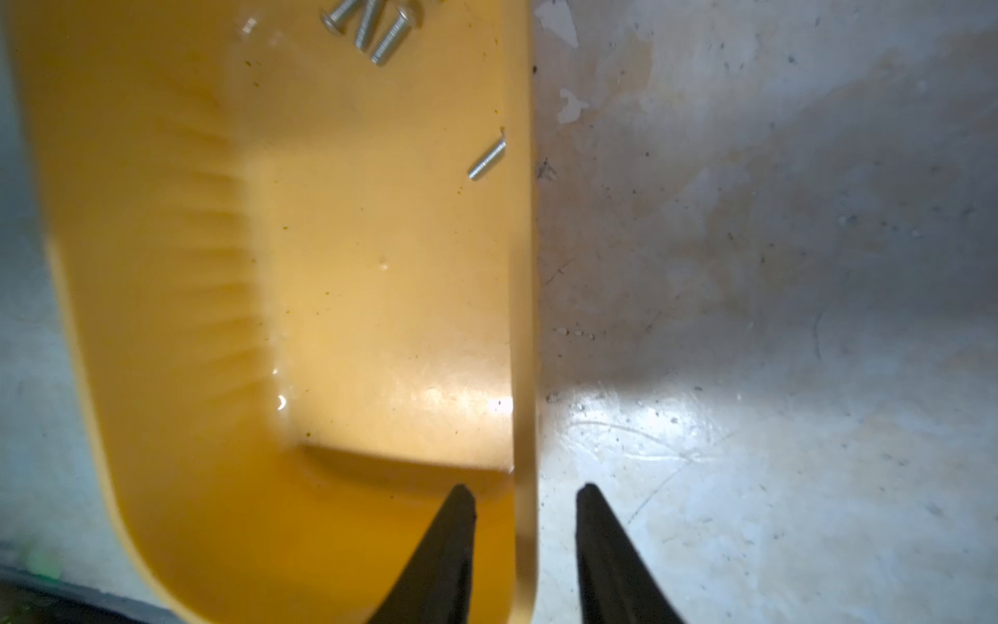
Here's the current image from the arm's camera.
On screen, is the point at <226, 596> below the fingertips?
Yes.
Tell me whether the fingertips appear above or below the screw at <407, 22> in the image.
The fingertips appear below the screw at <407, 22> in the image.
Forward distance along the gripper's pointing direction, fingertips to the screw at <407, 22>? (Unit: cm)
Looking down the gripper's axis, the fingertips are behind the screw at <407, 22> by 10.4 cm.
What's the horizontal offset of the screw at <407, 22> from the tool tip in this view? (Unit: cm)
Laterally, the screw at <407, 22> lies away from the gripper tips by 3.9 cm to the left.
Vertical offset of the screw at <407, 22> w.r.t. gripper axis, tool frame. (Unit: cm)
The up/down offset of the screw at <407, 22> from the tool axis, in the gripper frame, is 12.0 cm up.
